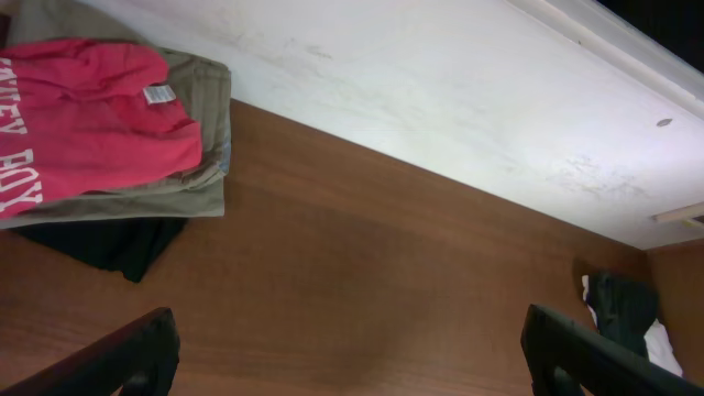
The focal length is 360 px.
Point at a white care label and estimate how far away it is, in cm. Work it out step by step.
Position in the image: (160, 94)
Opposite edges: (146, 95), (173, 92)
Size in the image = sqrt((173 - 146)^2 + (95 - 92)^2) = 27 px
True size: about 3.5 cm
Depth = focal length * true size / size in the image = 360 * 3.5 / 27 = 46.7 cm
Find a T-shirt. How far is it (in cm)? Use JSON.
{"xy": [101, 133], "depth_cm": 42.6}
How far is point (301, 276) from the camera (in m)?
0.57
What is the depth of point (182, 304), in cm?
47.9
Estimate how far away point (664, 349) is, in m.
0.87
